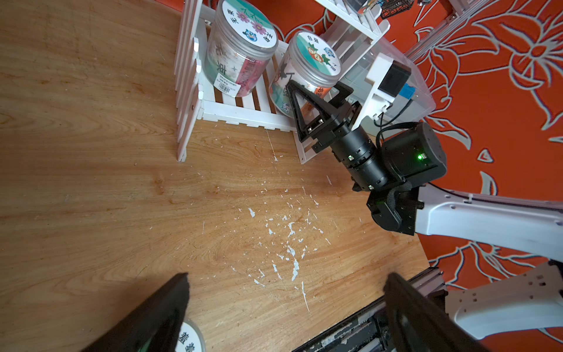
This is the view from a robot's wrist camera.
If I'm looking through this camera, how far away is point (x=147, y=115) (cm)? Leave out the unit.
35.0
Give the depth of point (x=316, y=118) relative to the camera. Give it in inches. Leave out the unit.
11.0
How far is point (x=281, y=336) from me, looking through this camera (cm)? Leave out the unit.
33.5
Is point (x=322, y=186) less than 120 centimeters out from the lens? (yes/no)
yes
